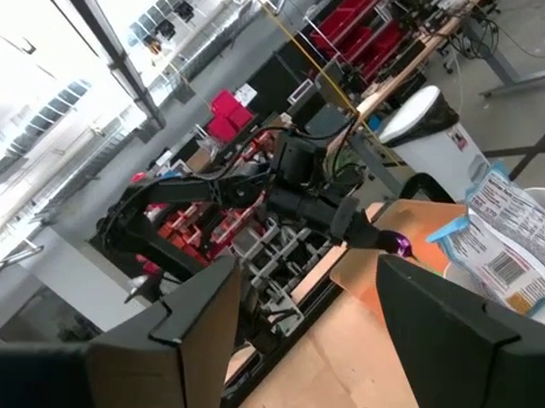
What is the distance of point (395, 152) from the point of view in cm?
220.6

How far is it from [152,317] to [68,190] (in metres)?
5.285

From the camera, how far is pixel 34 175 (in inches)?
150.62

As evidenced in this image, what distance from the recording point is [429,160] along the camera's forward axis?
211.9 centimetres

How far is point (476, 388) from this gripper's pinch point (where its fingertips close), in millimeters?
54

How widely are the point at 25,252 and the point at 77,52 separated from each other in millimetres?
2737

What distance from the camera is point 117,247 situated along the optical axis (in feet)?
2.048

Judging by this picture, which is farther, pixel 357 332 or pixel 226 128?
pixel 226 128

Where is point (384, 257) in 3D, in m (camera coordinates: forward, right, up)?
(0.102, 0.031, -0.015)

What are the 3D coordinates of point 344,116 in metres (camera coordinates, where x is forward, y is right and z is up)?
(2.315, 0.453, 0.553)

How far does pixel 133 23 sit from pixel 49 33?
0.755 meters

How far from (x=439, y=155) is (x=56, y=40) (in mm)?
3277

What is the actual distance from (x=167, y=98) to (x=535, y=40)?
157.39 inches

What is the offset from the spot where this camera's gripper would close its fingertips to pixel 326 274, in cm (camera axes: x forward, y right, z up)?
(64.6, 10.0, -12.7)

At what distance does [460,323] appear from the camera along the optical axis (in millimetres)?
66

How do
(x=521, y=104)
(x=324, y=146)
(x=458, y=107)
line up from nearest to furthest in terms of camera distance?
(x=324, y=146) < (x=521, y=104) < (x=458, y=107)

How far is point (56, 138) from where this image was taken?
381.1cm

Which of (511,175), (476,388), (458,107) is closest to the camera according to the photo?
(476,388)

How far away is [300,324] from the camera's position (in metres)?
0.685

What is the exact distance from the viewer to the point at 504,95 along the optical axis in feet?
9.180

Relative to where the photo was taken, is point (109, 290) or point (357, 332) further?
point (109, 290)

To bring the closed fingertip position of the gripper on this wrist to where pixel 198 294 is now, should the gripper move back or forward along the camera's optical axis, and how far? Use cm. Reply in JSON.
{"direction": "back", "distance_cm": 3.2}

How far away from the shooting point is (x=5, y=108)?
3.359 metres

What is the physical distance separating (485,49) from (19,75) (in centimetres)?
378.3

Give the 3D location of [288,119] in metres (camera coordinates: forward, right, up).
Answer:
(2.346, 0.104, 0.538)

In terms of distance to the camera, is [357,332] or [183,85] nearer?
[357,332]

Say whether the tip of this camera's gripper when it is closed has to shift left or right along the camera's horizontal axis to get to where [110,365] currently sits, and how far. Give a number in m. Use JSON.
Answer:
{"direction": "left", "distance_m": 0.028}
